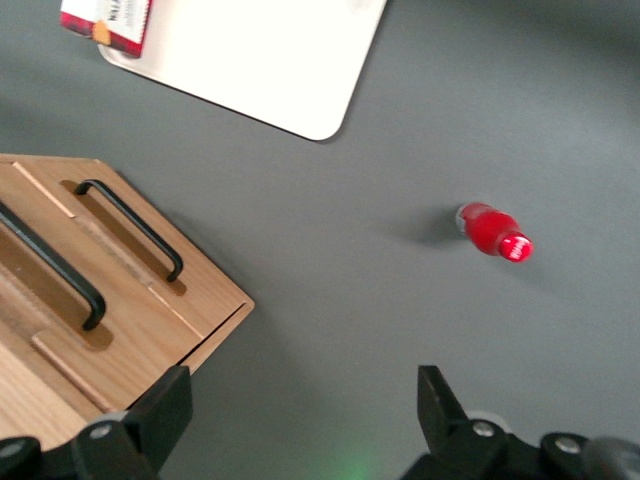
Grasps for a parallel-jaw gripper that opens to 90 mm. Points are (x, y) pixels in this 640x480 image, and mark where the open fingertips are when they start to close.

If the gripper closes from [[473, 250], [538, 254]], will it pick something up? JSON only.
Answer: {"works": true}

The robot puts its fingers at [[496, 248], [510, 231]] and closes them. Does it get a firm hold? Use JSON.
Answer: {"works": false, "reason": "too_narrow"}

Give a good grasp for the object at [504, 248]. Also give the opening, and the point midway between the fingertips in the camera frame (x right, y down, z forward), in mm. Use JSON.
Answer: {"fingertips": [[488, 259], [519, 219]], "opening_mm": 50, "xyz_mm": [185, 0, 397]}

